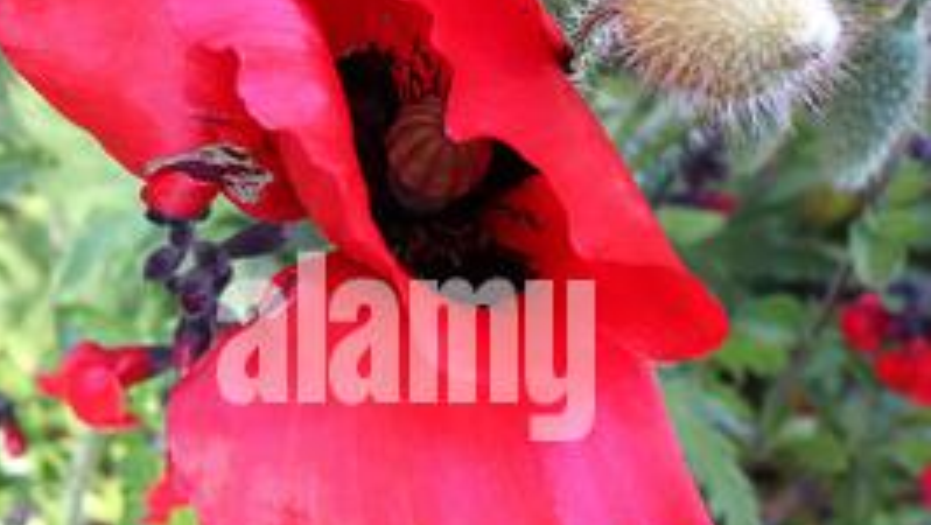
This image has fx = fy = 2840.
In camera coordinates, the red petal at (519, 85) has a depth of 262 millimetres.
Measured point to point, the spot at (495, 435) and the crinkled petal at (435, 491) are 9 millimetres apart.
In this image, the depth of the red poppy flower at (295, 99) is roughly 251 millimetres.
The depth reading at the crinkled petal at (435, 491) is 265 millimetres.
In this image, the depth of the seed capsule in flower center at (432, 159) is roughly 298 millimetres.
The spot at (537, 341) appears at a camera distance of 273 millimetres.
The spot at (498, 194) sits 299 millimetres from the camera.
